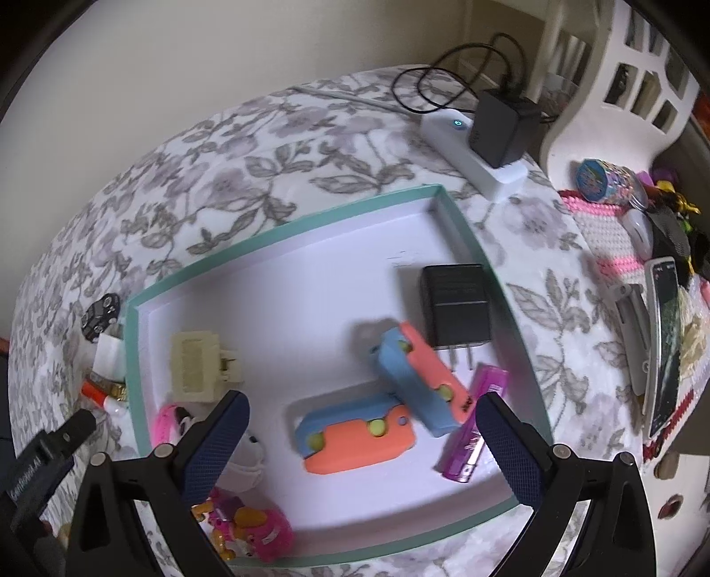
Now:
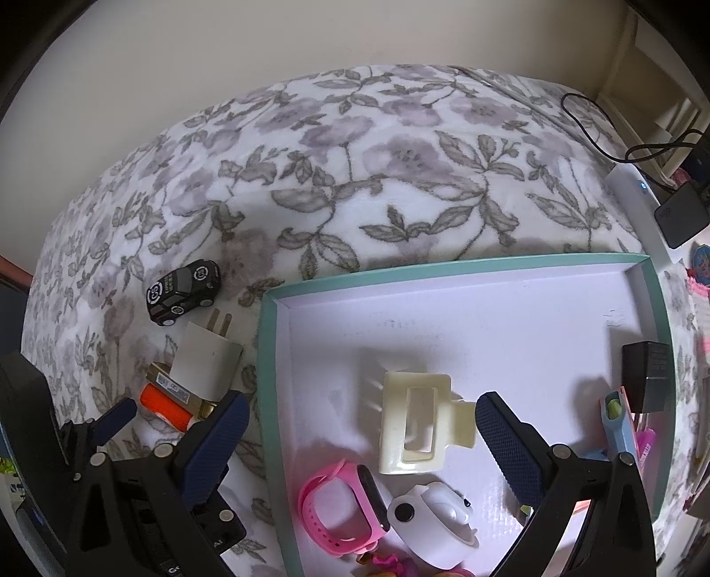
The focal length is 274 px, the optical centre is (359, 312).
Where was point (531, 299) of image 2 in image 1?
[296, 265]
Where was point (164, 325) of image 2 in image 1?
[93, 342]
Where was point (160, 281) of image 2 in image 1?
[86, 312]
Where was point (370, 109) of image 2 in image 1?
[210, 154]
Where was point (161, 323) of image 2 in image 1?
[91, 341]
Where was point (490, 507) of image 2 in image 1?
[284, 449]
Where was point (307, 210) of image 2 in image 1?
[159, 246]
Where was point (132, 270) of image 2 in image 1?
[76, 311]
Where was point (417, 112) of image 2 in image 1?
[241, 145]
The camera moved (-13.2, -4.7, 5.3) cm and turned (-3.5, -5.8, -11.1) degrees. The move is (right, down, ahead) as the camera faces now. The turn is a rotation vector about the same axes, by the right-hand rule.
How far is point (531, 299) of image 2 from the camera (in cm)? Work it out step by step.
In image 1: (296, 265)
Lens distortion: too large to triangulate
Depth by eye: about 15.4 cm
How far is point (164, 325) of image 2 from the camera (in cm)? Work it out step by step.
In image 1: (93, 342)
Lens distortion: too large to triangulate
Depth by eye: about 18.4 cm
